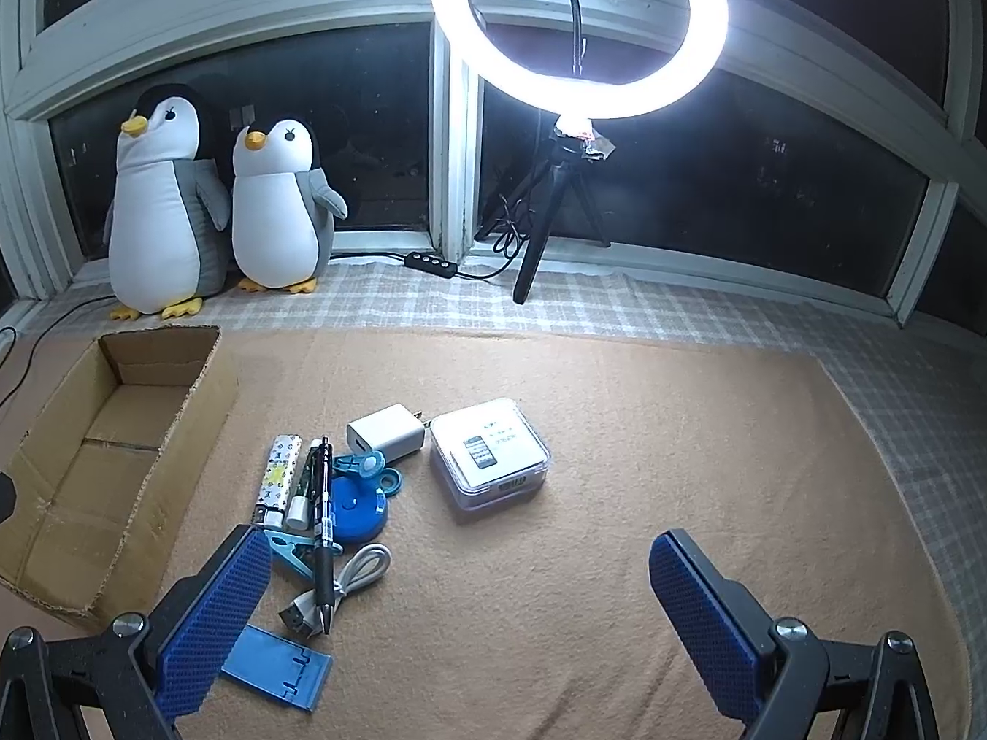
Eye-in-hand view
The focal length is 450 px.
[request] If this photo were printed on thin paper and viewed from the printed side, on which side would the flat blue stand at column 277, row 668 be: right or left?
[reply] left
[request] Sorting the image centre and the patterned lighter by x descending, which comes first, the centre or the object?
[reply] the centre
